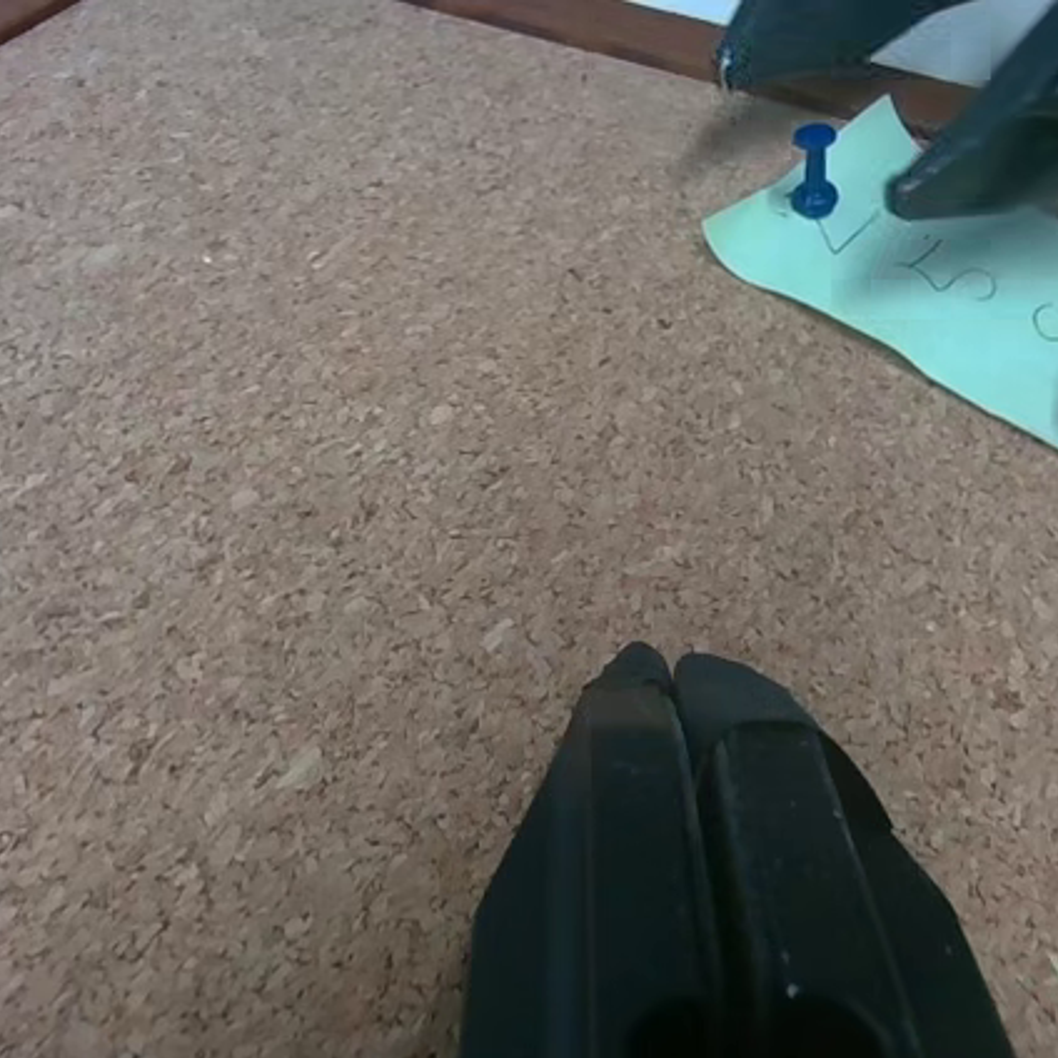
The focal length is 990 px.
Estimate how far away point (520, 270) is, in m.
0.148
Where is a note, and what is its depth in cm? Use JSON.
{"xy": [1009, 305], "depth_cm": 14.7}
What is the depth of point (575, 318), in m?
0.142
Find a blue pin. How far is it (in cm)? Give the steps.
Position in the image: (817, 198)
Endpoints: (814, 123), (814, 218)
Size in the image = 218 - 123 = 95 px
Real size ~ 1.4 cm
Depth = focal length * real size / size in the image = 990 * 1.4 / 95 = 14.6 cm
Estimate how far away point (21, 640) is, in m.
0.107
